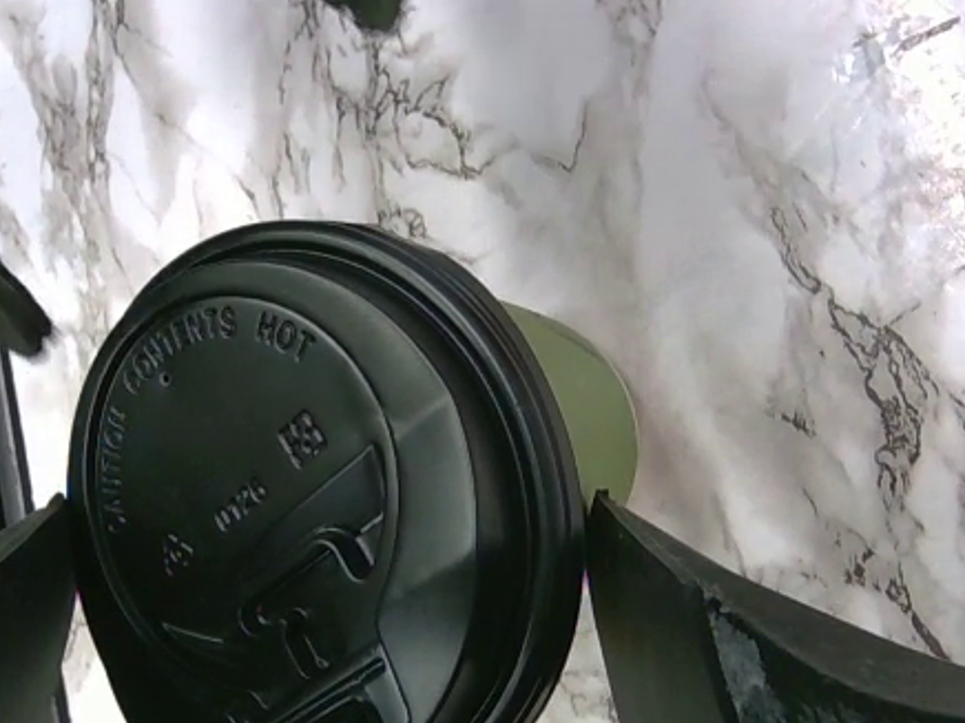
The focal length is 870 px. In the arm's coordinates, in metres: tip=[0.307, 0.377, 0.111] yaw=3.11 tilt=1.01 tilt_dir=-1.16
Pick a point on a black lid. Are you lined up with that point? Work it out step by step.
Black lid: pixel (326, 487)
Where the gripper would land if lowered vertically: (333, 528)
Offset right in the image ≈ 0.017 m
Offset up in the image ≈ 0.009 m
Image right, in the arm's axes = (cos(yaw), sin(yaw)) = (cos(3.11), sin(3.11)) = (-1.000, 0.032)
Image up, in the arm's axes = (-sin(yaw), cos(yaw)) = (-0.032, -1.000)
Move = offset right × image right + offset up × image up = 0.017 × (-1.000, 0.032) + 0.009 × (-0.032, -1.000) = (-0.017, -0.008) m
Goal = tip + move = (0.307, 0.377) + (-0.017, -0.008) = (0.290, 0.369) m
Distance to move = √((-0.017)² + (-0.008)²) = 0.019 m
Lined up (within 0.02 m)? 0.019 < 0.02, so yes
